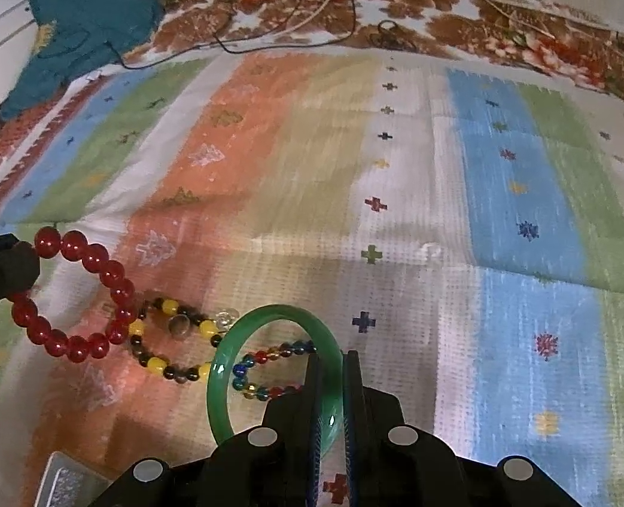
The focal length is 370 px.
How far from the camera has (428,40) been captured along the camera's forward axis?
0.557m

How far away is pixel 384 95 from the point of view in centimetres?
43.6

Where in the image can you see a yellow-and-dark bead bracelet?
(172, 342)

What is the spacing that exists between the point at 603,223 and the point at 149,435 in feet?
1.467

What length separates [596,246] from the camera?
27.4cm

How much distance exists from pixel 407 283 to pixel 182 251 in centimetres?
19.0

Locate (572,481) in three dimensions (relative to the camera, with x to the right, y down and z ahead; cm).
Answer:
(17.0, 14.8, 16.1)

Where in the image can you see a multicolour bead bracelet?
(268, 372)

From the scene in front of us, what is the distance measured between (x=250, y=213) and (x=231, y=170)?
0.232 ft

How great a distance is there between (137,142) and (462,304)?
0.415 meters

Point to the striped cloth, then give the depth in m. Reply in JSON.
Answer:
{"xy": [459, 223], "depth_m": 0.299}

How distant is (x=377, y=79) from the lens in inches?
18.30

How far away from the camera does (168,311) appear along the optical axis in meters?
0.270

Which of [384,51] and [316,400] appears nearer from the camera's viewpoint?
[316,400]

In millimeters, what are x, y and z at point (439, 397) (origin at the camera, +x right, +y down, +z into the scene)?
(81, 91, 212)

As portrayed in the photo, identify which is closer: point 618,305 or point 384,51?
point 618,305

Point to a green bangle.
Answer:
(238, 339)

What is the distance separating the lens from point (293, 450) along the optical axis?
0.074 metres

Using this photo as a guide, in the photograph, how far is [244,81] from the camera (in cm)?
48.4

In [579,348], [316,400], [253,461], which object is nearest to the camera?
[253,461]

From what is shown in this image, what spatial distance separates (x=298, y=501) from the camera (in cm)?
6.2
